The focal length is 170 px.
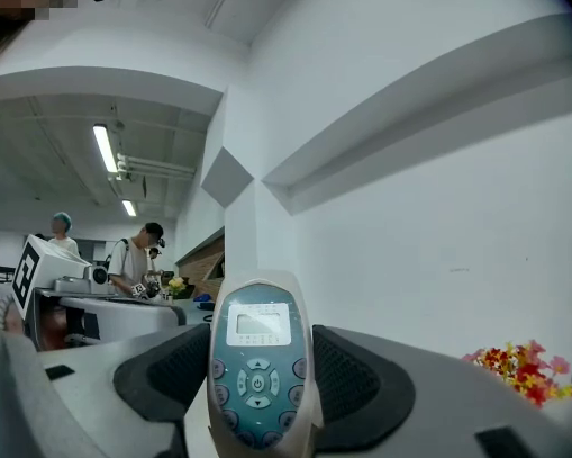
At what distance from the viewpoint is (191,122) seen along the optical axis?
205.0 centimetres

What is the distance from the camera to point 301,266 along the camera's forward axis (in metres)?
0.722

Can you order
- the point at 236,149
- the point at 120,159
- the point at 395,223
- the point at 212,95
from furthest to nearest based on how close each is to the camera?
the point at 120,159 → the point at 212,95 → the point at 236,149 → the point at 395,223

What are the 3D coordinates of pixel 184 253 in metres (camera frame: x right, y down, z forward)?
(-1.947, 0.462, 2.891)

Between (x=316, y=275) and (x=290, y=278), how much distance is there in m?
0.584

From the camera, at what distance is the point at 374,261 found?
1.614 feet

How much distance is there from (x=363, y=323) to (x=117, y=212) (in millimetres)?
6792

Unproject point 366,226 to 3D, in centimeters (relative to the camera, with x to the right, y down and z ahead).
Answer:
(25.8, -1.0, 52.8)

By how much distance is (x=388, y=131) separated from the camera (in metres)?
0.487

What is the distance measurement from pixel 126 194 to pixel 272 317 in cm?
466.3

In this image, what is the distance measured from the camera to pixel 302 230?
2.440 feet

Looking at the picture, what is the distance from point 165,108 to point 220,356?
2.859 meters

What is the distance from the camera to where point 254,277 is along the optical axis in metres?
0.101

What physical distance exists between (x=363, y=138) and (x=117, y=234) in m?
6.577

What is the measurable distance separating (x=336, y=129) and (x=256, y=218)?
438 millimetres

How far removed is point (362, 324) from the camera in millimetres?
478

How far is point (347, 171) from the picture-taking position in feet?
1.979

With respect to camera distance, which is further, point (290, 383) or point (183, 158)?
point (183, 158)

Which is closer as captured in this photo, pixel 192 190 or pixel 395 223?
pixel 395 223

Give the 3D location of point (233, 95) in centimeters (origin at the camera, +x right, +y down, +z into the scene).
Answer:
(-27.7, -78.1, 82.0)

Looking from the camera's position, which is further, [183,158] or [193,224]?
[183,158]

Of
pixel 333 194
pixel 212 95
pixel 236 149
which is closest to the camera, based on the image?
pixel 333 194

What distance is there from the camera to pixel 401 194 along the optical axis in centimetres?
45.4
